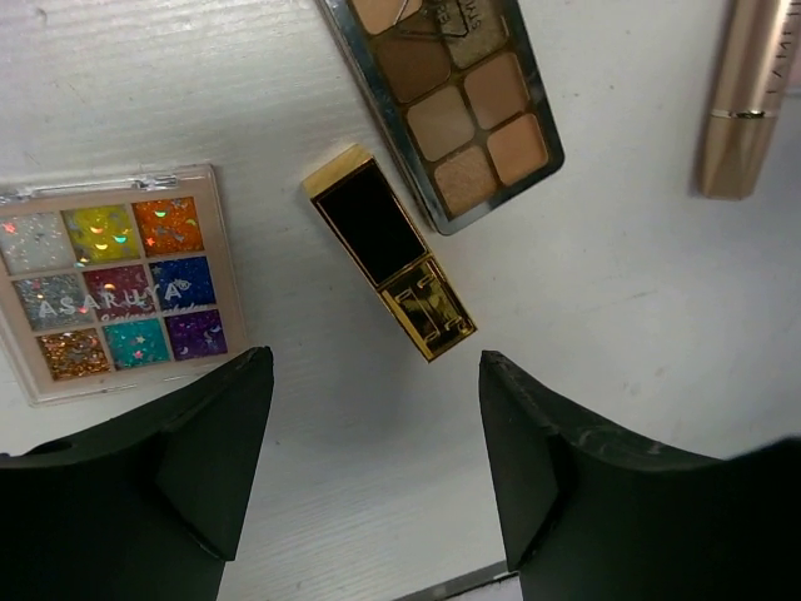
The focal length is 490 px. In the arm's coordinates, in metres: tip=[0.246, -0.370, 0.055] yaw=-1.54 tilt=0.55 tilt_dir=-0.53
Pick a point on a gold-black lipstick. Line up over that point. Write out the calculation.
Gold-black lipstick: at (389, 253)
Going straight down, the gripper lands at: (344, 308)
Error right in the picture ≈ 0.011 m
Error up in the picture ≈ 0.027 m
Picture right, in the arm's axes = (cos(yaw), sin(yaw)) = (cos(-1.54), sin(-1.54)) = (0.031, -1.000)
Picture up, in the arm's axes = (-sin(yaw), cos(yaw)) = (1.000, 0.031)
Move = error right * picture right + error up * picture up = 0.011 * (0.031, -1.000) + 0.027 * (1.000, 0.031) = (0.027, -0.010) m
Goal = tip + move = (0.246, -0.370) + (0.027, -0.010) = (0.273, -0.380) m
Length of the move = sqrt(0.027^2 + (-0.010)^2) = 0.029 m
Lined up already (within 0.02 m)? 0.029 >= 0.02, so no
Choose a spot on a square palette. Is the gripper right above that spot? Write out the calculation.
Square palette: at (112, 281)
Going straight down, the gripper lands at: (344, 308)
Error right in the picture ≈ -0.074 m
Error up in the picture ≈ 0.020 m
Picture right, in the arm's axes = (cos(yaw), sin(yaw)) = (cos(-1.54), sin(-1.54)) = (0.031, -1.000)
Picture up, in the arm's axes = (-sin(yaw), cos(yaw)) = (1.000, 0.031)
Move = error right * picture right + error up * picture up = -0.074 * (0.031, -1.000) + 0.020 * (1.000, 0.031) = (0.018, 0.075) m
Goal = tip + move = (0.246, -0.370) + (0.018, 0.075) = (0.264, -0.295) m
Length of the move = sqrt(0.018^2 + 0.075^2) = 0.077 m
Lined up (within 0.02 m)? 0.077 >= 0.02, so no
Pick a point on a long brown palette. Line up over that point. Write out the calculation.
Long brown palette: at (458, 100)
Going straight down, the gripper lands at: (344, 308)
Error right in the picture ≈ 0.038 m
Error up in the picture ≈ 0.072 m
Picture right, in the arm's axes = (cos(yaw), sin(yaw)) = (cos(-1.54), sin(-1.54)) = (0.031, -1.000)
Picture up, in the arm's axes = (-sin(yaw), cos(yaw)) = (1.000, 0.031)
Move = error right * picture right + error up * picture up = 0.038 * (0.031, -1.000) + 0.072 * (1.000, 0.031) = (0.073, -0.036) m
Goal = tip + move = (0.246, -0.370) + (0.073, -0.036) = (0.319, -0.406) m
Length of the move = sqrt(0.073^2 + (-0.036)^2) = 0.081 m
Lined up already (within 0.02 m)? 0.081 >= 0.02, so no
